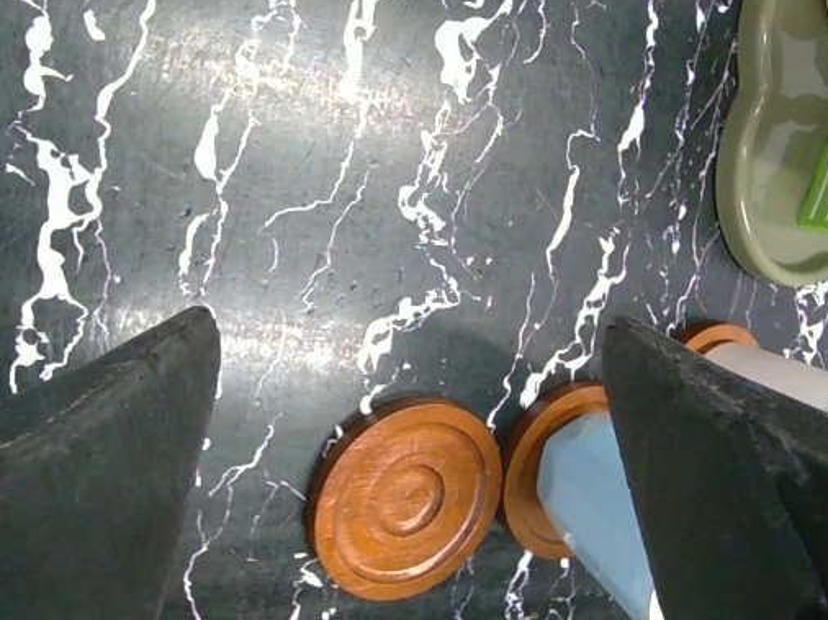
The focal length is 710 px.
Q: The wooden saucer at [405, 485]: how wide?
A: Just about 10.7 cm.
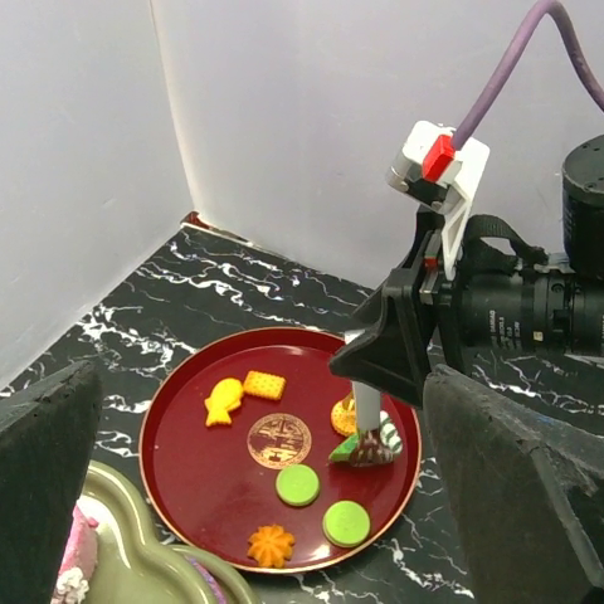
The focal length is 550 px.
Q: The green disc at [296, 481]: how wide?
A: Just about 4.5 cm.
